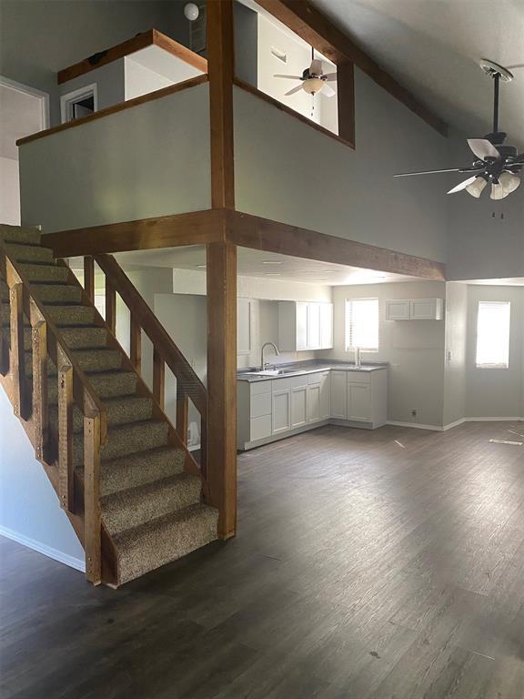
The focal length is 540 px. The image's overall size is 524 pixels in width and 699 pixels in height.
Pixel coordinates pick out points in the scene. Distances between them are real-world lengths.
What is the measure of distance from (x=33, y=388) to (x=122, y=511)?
3.64 ft

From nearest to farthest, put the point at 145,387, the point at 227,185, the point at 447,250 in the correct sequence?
1. the point at 227,185
2. the point at 145,387
3. the point at 447,250

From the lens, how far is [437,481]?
5.68 meters

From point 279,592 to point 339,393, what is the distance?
5.21 meters

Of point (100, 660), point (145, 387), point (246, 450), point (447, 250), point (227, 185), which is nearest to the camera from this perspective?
point (100, 660)

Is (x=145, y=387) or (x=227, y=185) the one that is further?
(x=145, y=387)

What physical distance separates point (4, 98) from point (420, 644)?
717 cm

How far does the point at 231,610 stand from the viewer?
125 inches

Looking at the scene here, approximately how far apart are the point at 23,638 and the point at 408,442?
5522 millimetres

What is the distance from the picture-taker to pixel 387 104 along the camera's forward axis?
642cm

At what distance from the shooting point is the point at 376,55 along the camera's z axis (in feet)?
19.4

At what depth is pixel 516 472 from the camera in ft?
19.6

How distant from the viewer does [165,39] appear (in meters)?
5.66

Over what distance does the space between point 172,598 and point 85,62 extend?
5.94 m

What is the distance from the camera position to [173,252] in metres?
4.66

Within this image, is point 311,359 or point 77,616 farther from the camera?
point 311,359

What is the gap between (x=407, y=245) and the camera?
6.98 meters

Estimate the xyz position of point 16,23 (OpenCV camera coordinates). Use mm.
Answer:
(-2794, -3717, 6172)

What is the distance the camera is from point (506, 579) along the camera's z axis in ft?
11.6

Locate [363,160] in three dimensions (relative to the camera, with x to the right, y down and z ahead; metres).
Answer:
(1.11, -2.06, 5.91)

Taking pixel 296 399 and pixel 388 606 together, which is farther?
pixel 296 399

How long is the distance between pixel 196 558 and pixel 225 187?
2.69 meters

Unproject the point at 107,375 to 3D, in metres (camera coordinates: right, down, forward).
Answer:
(-1.37, 0.23, 4.82)
